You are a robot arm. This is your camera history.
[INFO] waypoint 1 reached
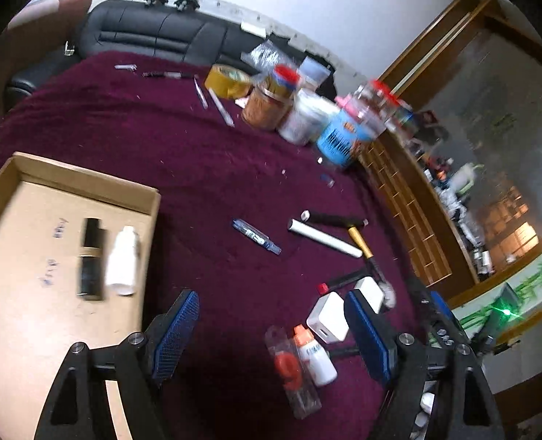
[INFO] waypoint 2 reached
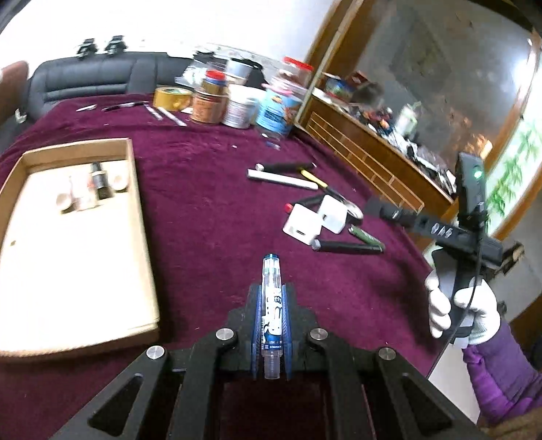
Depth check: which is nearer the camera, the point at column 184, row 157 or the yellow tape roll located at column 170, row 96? point at column 184, row 157
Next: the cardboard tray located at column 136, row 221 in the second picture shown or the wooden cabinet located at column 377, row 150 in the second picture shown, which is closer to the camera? cardboard tray
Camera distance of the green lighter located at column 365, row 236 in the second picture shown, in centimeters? 36.3
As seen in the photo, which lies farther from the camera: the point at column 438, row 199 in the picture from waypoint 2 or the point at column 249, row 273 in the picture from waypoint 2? point at column 438, row 199 in the picture from waypoint 2
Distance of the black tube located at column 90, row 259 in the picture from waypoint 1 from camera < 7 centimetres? Nope.
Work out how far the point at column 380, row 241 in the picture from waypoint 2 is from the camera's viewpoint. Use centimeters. 36.7
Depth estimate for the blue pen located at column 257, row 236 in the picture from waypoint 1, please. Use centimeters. 26.1
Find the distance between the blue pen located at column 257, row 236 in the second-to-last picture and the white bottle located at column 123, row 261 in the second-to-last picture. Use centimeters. 15.2
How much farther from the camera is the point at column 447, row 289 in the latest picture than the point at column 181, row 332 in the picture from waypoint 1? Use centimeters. 9.8
